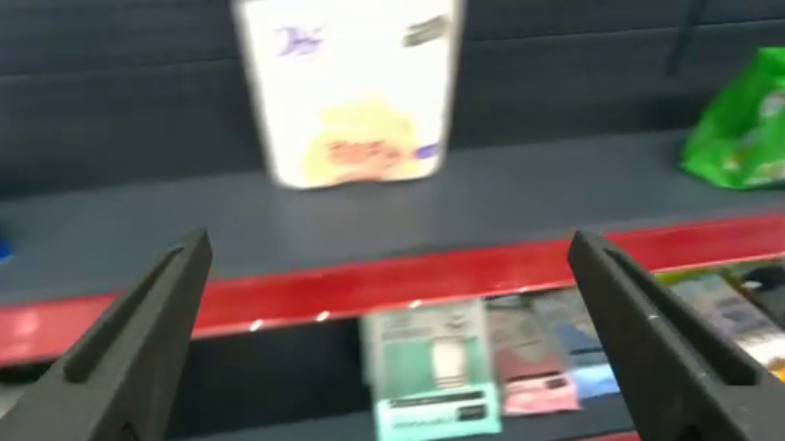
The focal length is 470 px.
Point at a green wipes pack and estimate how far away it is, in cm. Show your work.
Position in the image: (748, 150)
Opposite edges: (748, 67), (748, 187)
Span in the image = 187 − 67 = 120 px
Physical span ≈ 9.5 cm
Distance = focal length × physical span / span in the image = 470 × 9.5 / 120 = 37.2 cm
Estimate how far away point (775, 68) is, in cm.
35.0
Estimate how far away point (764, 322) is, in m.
0.703
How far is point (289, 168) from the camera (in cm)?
40.9
